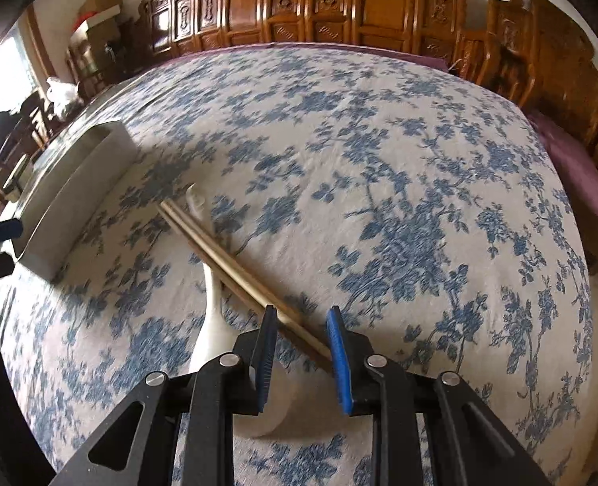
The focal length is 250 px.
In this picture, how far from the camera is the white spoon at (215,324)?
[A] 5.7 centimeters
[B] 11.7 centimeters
[B] 11.7 centimeters
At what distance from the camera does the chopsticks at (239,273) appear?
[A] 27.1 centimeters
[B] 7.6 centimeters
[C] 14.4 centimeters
[C] 14.4 centimeters
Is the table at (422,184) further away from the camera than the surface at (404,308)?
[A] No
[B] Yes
[B] Yes
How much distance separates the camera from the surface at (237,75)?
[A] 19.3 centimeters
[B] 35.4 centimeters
[B] 35.4 centimeters
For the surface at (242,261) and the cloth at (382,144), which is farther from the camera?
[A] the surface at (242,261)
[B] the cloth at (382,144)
[B] the cloth at (382,144)
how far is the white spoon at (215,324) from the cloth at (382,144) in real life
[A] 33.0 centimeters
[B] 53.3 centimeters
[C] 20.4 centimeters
[C] 20.4 centimeters
